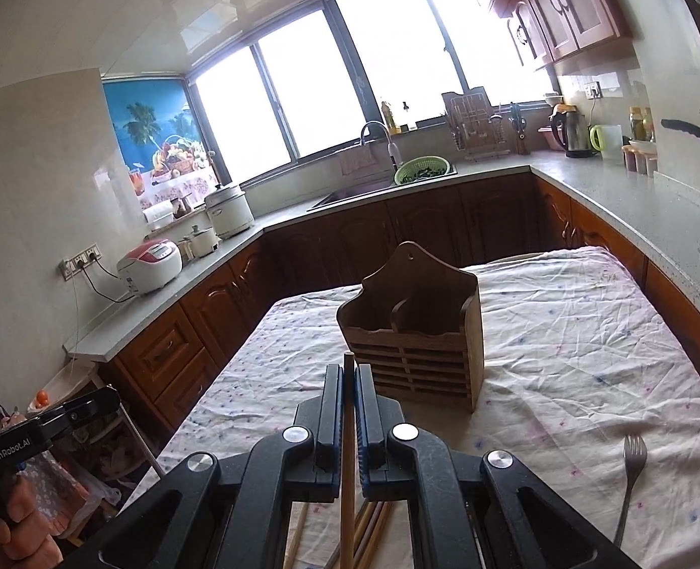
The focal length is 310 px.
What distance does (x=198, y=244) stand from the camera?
151.4 cm

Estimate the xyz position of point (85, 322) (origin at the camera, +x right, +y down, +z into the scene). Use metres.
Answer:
(-1.285, 0.176, 1.093)

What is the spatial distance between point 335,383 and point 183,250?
1674 mm

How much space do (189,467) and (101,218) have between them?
70.50 inches

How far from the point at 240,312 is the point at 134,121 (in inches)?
62.62

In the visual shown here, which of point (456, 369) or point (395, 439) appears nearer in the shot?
point (395, 439)

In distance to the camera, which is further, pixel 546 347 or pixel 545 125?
pixel 545 125

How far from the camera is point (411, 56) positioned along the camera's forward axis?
163.9cm

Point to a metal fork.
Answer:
(633, 471)

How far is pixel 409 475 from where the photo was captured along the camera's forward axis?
6.8cm

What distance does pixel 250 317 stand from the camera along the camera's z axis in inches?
59.36

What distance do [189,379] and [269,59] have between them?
2.247m

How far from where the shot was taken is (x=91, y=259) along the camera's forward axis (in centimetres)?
116.7

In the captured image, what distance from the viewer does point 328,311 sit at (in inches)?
25.59

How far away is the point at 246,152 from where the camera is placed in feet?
7.493

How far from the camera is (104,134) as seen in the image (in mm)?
1229

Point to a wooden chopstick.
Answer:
[348, 476]

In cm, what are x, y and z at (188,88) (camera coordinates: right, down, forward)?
(-137.8, -170.3, 202.2)

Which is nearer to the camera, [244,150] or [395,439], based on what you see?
[395,439]
